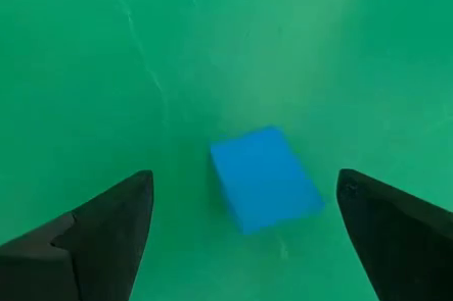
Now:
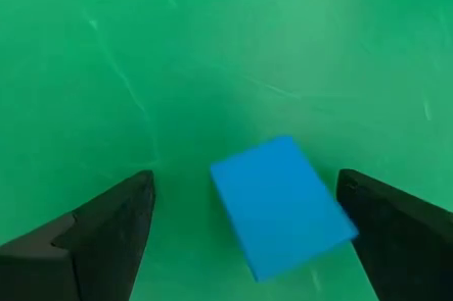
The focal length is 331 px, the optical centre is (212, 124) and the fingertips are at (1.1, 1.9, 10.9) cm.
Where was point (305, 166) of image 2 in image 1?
[290, 152]
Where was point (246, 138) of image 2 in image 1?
[244, 128]
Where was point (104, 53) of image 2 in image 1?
[135, 43]
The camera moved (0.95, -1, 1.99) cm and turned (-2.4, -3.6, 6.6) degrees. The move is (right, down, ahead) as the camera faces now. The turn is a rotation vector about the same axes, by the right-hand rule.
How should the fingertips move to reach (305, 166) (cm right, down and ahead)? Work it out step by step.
Match in image 1: (290, 152)
Lens distortion: small
Without the rotation = (290, 152) rotated by (2.4, 3.6, -6.6) degrees = (314, 128)
Disparity in y = 128 - 166 = -38 px
Pixels from centre = 128 - 124 = 4 px
Depth = (focal length * move down - pixels from centre * move ahead) / disparity = (331 * (-1) - 4 * 1.99) / (-38) = (-331 - 7.96) / (-38) = -338.96 / (-38) = 8.9 cm
Right of the camera = (x - centre x) * depth / focal length = (305 - 212) * 8.9 / 331 = 2.5 cm
Down from the camera = (y - centre y) * depth / focal length = (166 - 124) * 8.9 / 331 = 1.1 cm
From the fingertips = (right, down, depth) - fingertips = (2.5, 1.1, 8.9) - (1.1, 1.9, 10.9) = (1.4, -0.8, -2.0) cm
Between the fingers? maybe
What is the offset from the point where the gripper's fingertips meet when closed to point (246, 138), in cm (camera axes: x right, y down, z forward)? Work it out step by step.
Match in image 1: (244, 128)
Lens distortion: small
Without the rotation = (244, 128) rotated by (2.4, 3.6, -6.6) degrees = (265, 109)
Disparity in y = 109 - 138 = -29 px
Pixels from centre = 109 - 124 = -15 px
Depth = (focal length * move down - pixels from centre * move ahead) / disparity = (331 * (-1) - (-15) * 1.99) / (-29) = (-331 - (-29.85)) / (-29) = -301.15 / (-29) = 10.4 cm
Right of the camera = (x - centre x) * depth / focal length = (246 - 212) * 10.4 / 331 = 1.1 cm
Down from the camera = (y - centre y) * depth / focal length = (138 - 124) * 10.4 / 331 = 0.4 cm
From the fingertips = (right, down, depth) - fingertips = (1.1, 0.4, 10.4) - (1.1, 1.9, 10.9) = (0.0, -1.5, -0.5) cm
Between the fingers? maybe
